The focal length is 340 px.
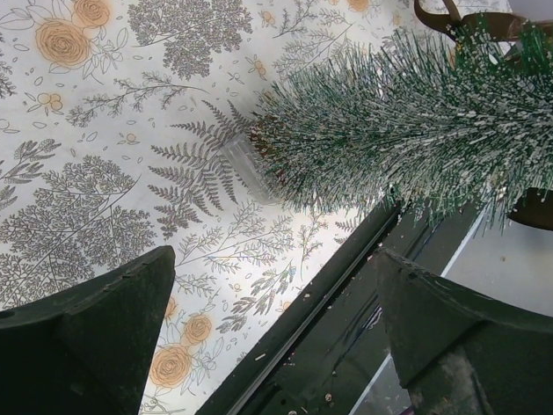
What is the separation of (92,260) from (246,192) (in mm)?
161

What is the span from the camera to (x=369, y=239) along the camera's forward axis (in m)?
0.458

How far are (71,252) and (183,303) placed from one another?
0.357ft

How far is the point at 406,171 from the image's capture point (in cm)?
20.7

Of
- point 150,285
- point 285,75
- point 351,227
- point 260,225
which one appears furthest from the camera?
point 351,227

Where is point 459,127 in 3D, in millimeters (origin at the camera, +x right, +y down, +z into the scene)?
(93, -40, 173)

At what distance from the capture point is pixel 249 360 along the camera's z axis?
365 millimetres

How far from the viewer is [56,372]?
71 mm

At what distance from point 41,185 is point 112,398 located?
0.812ft

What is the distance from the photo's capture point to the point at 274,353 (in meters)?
0.383

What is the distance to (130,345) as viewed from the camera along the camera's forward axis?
0.105 metres

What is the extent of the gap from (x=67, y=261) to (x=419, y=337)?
28.6cm

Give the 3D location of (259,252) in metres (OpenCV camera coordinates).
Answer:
(-0.018, 0.049, 0.374)

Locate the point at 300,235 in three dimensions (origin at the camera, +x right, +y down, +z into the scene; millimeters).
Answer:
(28, 32, 401)

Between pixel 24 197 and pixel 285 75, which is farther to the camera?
pixel 285 75

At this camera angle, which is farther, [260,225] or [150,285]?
[260,225]

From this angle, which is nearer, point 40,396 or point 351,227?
point 40,396

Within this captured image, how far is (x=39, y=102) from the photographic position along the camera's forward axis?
28.1cm

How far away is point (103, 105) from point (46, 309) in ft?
0.896

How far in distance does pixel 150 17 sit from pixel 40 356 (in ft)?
1.136

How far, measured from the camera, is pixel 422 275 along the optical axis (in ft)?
0.350

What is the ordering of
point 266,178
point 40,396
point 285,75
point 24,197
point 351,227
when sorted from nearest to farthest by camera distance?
point 40,396
point 24,197
point 266,178
point 285,75
point 351,227

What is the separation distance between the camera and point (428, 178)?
0.202 m
